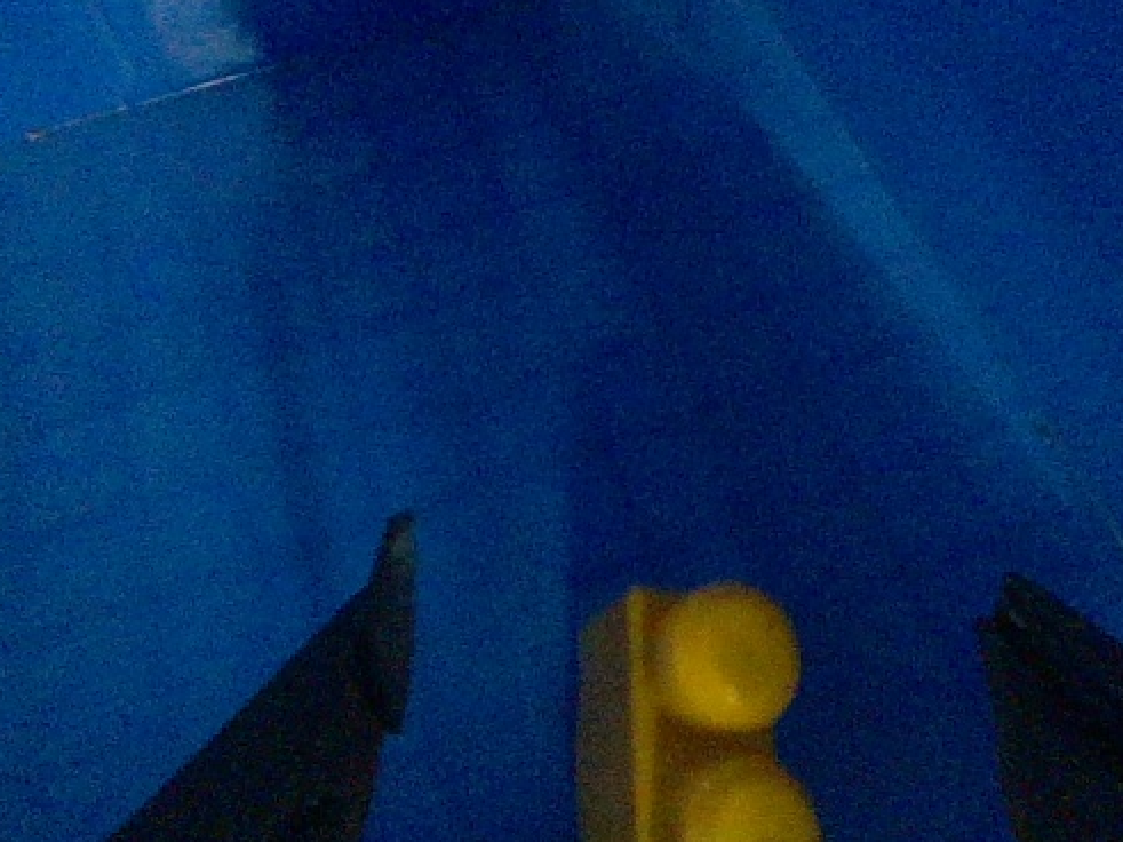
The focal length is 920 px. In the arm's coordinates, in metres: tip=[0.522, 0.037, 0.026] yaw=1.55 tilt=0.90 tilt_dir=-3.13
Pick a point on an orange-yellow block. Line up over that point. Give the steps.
Orange-yellow block: pixel (703, 838)
Where the gripper would land: (673, 676)
Error right in the picture ≈ 0.004 m
Error up in the picture ≈ -0.025 m
Picture right, in the arm's axes = (cos(yaw), sin(yaw)) = (cos(1.55), sin(1.55)) = (0.021, 1.000)
Picture up, in the arm's axes = (-sin(yaw), cos(yaw)) = (-1.000, 0.021)
Move = error right × picture right + error up × picture up = 0.004 × (0.021, 1.000) + (-0.025) × (-1.000, 0.021) = (0.025, 0.003) m
Target = tip + move = (0.522, 0.037) + (0.025, 0.003) = (0.547, 0.040) m
Length of the move = √(0.025² + 0.003²) = 0.025 m
Lined up to begin with (within 0.02 m)? 0.025 ≥ 0.02, so no
